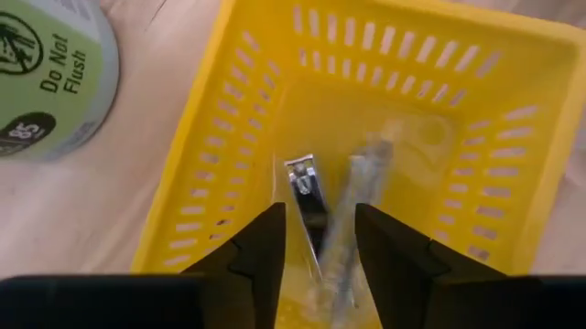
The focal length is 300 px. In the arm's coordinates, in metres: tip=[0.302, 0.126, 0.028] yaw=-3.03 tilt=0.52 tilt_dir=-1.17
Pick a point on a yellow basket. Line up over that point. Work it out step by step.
Yellow basket: at (413, 137)
Where the gripper would land: (326, 217)
Offset right in the picture ≈ 0.041 m
Offset up in the picture ≈ 0.037 m
Picture right, in the arm's axes = (cos(yaw), sin(yaw)) = (cos(-3.03), sin(-3.03)) = (-0.994, -0.111)
Picture up, in the arm's axes = (-sin(yaw), cos(yaw)) = (0.111, -0.994)
Move = offset right · picture right + offset up · picture up = 0.041 · (-0.994, -0.111) + 0.037 · (0.111, -0.994) = (-0.037, -0.041) m
New position = tip + move = (0.302, 0.126) + (-0.037, -0.041) = (0.265, 0.085) m
Distance to move = √((-0.037)² + (-0.041)²) = 0.055 m
Lined up before the move (within 0.02 m)? 0.055 ≥ 0.02, so no
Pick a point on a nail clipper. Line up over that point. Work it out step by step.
Nail clipper: at (307, 186)
Where the gripper would land: (326, 217)
Offset right in the picture ≈ -0.008 m
Offset up in the picture ≈ 0.014 m
Picture right, in the arm's axes = (cos(yaw), sin(yaw)) = (cos(-3.03), sin(-3.03)) = (-0.994, -0.111)
Picture up, in the arm's axes = (-sin(yaw), cos(yaw)) = (0.111, -0.994)
Move = offset right · picture right + offset up · picture up = -0.008 · (-0.994, -0.111) + 0.014 · (0.111, -0.994) = (0.010, -0.013) m
New position = tip + move = (0.302, 0.126) + (0.010, -0.013) = (0.312, 0.113) m
Distance to move = √(0.010² + (-0.013)²) = 0.016 m
Lined up before the move (within 0.02 m)? 0.016 < 0.02, so yes
